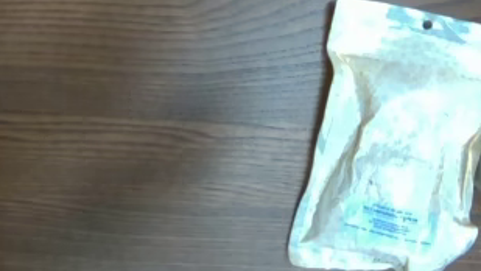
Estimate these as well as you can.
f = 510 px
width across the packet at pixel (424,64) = 0.132 m
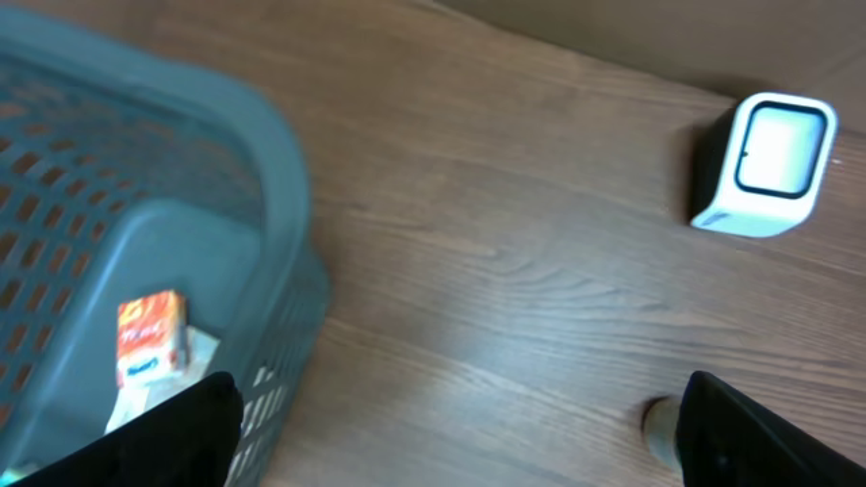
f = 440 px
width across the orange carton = 0.055 m
